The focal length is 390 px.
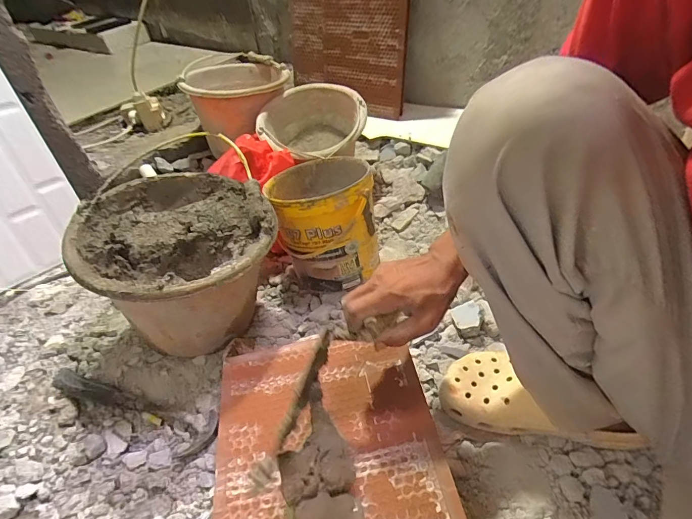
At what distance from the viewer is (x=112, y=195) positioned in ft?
1.944

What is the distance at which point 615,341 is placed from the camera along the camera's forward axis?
0.278m

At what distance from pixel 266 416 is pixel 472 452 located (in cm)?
26.3

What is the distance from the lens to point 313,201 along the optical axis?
0.602 m

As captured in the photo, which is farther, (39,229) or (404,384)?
(39,229)

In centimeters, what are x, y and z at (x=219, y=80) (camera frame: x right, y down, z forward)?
(-35.2, -50.0, 110.3)

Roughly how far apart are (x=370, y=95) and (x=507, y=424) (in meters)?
0.871

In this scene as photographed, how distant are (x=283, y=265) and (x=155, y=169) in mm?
490

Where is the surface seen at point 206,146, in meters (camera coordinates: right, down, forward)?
(-0.368, -0.300, 1.044)

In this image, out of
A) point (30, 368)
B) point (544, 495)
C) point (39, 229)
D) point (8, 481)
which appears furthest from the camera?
point (39, 229)

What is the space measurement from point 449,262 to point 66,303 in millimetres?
685

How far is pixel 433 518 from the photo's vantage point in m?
0.384

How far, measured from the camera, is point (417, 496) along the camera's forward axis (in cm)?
39.9

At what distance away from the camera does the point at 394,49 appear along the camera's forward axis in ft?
3.272

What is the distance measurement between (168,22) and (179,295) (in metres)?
1.691

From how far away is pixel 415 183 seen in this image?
895mm

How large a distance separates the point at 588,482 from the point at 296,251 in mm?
494

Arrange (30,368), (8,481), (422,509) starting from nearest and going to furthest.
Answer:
(422,509)
(8,481)
(30,368)

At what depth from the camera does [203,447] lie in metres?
0.517

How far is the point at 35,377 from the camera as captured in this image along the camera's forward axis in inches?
24.75

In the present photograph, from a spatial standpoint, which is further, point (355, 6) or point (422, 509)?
point (355, 6)

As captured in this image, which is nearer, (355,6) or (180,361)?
(180,361)

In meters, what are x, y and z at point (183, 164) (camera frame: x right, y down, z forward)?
(-0.433, -0.253, 1.050)
